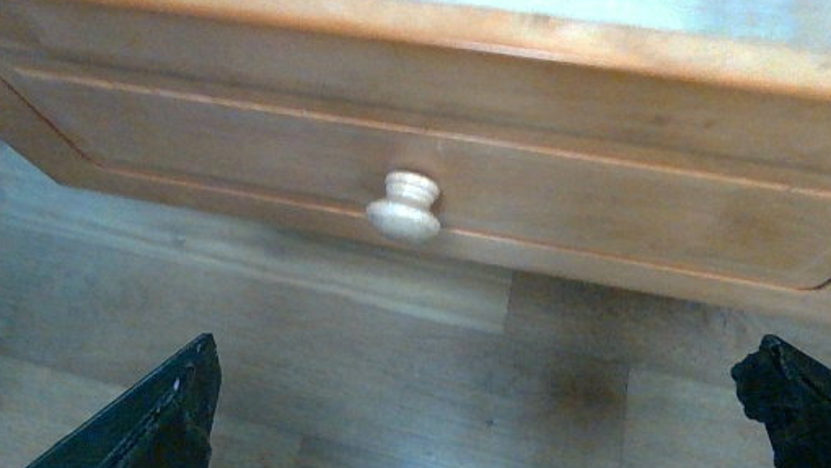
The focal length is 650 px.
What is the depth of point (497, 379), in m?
0.518
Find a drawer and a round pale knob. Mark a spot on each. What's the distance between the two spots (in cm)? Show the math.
Drawer: at (716, 224), depth ≈ 20.3 cm
Round pale knob: at (404, 216), depth ≈ 21.3 cm
Difference across the image ≈ 9.8 cm
Depth difference = 21.3 − 20.3 = 1.0 cm
Straight-line distance = √(difference across the image² + depth difference²) = √(9.8² + 1.0²) = 9.9 cm
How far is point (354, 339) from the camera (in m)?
0.542
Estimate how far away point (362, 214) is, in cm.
26.1
